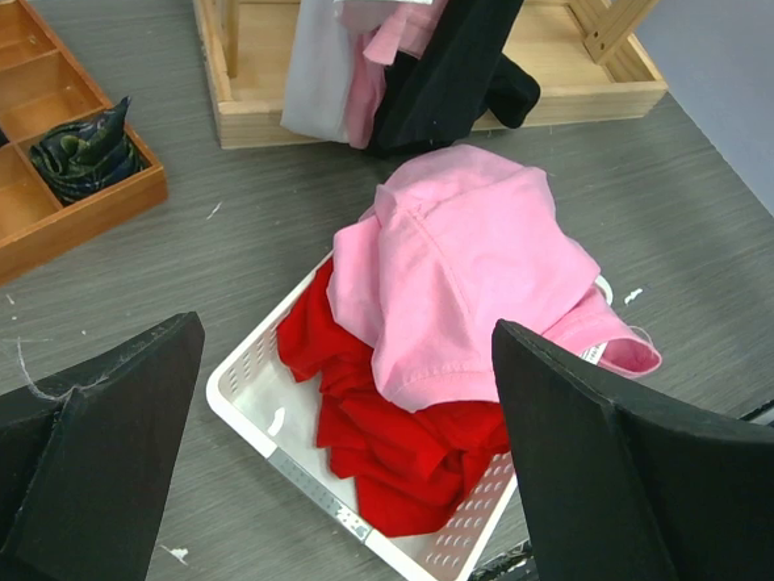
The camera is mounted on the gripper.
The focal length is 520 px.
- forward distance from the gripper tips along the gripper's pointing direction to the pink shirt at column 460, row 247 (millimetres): 140
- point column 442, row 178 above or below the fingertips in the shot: above
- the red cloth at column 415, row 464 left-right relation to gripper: right
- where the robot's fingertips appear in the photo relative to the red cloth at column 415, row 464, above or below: above
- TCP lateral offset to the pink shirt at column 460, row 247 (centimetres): 7.0 right
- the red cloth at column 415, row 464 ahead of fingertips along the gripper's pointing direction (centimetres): 4.4
